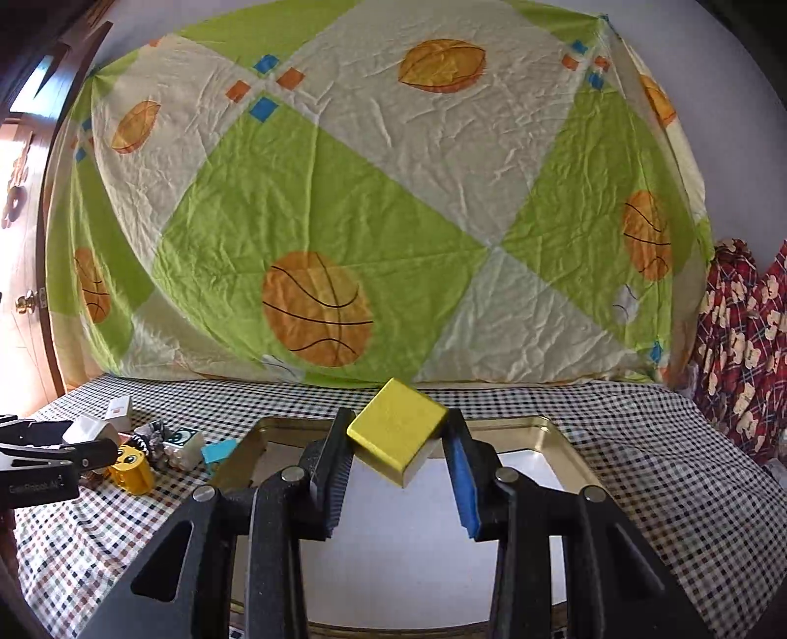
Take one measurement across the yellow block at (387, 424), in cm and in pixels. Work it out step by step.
Real span ≈ 2.5 cm
Endpoints: (362, 409), (424, 447)
Span in the image = sqrt((424 - 362)^2 + (447 - 409)^2) = 73 px
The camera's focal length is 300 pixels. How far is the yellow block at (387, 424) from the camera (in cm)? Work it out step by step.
Distance from the camera = focal length * real span / span in the image = 300 * 2.5 / 73 = 10.3 cm
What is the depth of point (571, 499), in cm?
6.3
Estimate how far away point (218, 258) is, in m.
0.374
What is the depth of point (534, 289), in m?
0.394
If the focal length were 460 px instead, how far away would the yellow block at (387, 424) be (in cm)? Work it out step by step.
Distance from the camera = focal length * real span / span in the image = 460 * 2.5 / 73 = 15.8 cm
